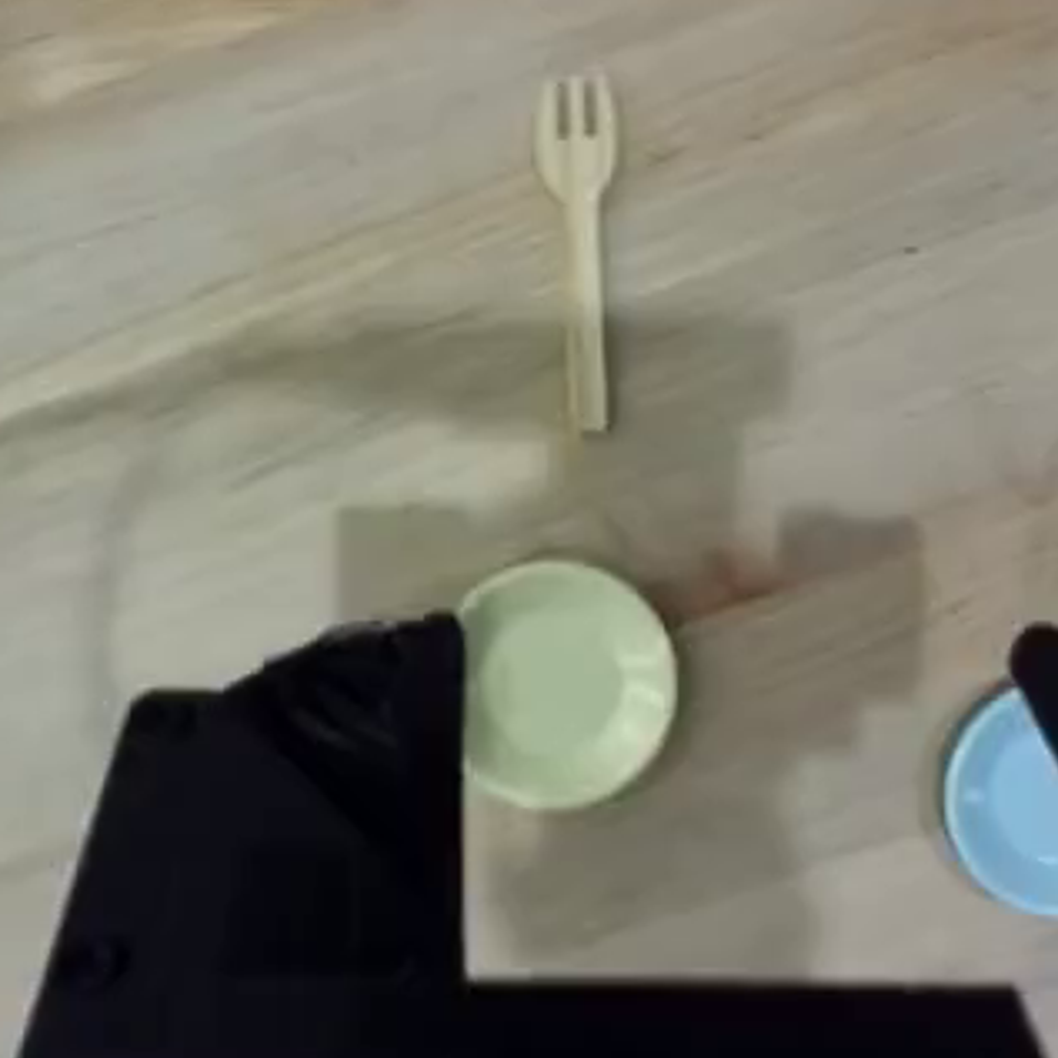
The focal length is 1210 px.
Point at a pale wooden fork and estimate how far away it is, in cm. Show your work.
Position in the image: (579, 115)
Opposite edges: (575, 78), (575, 422)
Apparent span = 422 − 78 = 344 px
Physical span ≈ 11.1 cm
Depth = focal length × physical span / apparent span = 1210 × 11.1 / 344 = 39.0 cm
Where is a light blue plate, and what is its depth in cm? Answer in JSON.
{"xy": [1029, 852], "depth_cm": 40.0}
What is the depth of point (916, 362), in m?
0.396
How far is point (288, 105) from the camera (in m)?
0.398
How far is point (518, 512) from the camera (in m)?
0.402
